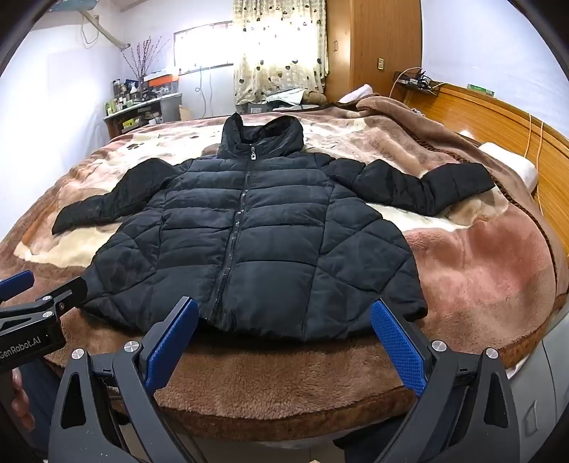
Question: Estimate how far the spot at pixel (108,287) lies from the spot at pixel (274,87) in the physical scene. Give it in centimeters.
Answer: Straight line: 216.4 cm.

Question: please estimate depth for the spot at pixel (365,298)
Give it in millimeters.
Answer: Close to 227 mm.

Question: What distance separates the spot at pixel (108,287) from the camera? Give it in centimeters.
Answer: Close to 22.6 cm.

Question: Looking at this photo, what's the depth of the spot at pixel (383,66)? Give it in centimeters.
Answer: About 99.7 cm.

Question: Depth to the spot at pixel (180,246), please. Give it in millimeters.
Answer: About 299 mm from the camera.

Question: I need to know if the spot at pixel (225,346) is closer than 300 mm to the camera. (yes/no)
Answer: yes

